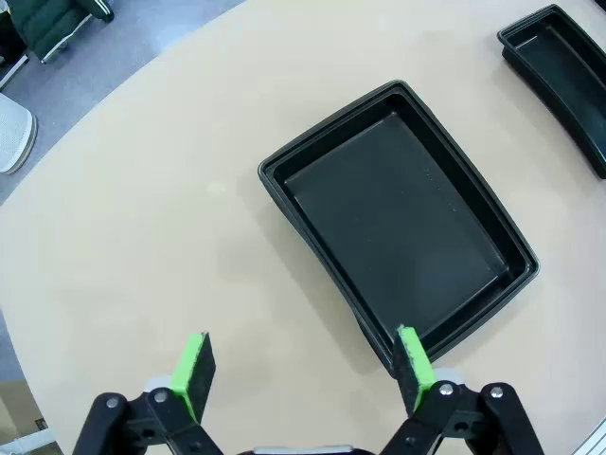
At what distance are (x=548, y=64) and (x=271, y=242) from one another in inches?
13.76

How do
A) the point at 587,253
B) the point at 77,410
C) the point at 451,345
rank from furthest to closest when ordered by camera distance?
the point at 77,410 → the point at 587,253 → the point at 451,345

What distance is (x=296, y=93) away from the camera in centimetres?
29.5

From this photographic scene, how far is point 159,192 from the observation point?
293 millimetres

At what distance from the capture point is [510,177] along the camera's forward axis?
259 mm

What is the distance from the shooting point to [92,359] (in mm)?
271

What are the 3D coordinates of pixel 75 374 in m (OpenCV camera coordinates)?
(-0.233, 0.146, 0.270)

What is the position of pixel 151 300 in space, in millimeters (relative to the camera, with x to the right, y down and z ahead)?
(-134, 61, 275)

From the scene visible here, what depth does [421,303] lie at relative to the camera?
0.25 meters

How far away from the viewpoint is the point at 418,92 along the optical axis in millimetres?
283

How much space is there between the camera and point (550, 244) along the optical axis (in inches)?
9.64

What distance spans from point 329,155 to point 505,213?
5.80 inches

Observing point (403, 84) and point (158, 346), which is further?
point (158, 346)

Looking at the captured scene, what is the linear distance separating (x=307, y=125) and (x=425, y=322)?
0.19m

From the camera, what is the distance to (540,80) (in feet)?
0.80

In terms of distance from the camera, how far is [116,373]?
0.27 m

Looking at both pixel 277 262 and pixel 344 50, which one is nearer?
pixel 277 262

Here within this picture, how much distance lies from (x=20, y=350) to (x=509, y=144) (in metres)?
0.57

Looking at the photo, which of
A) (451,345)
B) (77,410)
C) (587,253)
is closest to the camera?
(451,345)

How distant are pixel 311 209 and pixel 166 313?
0.15 m

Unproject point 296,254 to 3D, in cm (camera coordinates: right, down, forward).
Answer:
(-0.6, 1.8, 26.9)

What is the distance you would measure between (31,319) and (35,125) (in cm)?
159.1

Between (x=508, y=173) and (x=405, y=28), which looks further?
(x=405, y=28)
